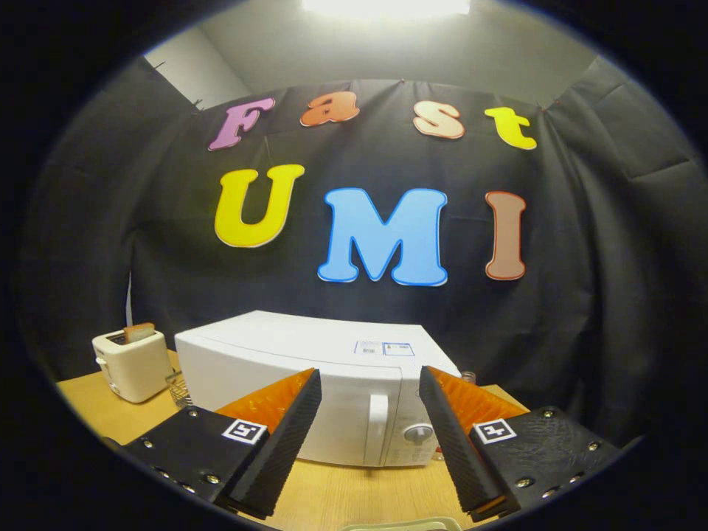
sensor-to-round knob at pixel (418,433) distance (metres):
0.228
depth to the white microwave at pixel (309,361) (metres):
0.269
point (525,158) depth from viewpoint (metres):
0.607
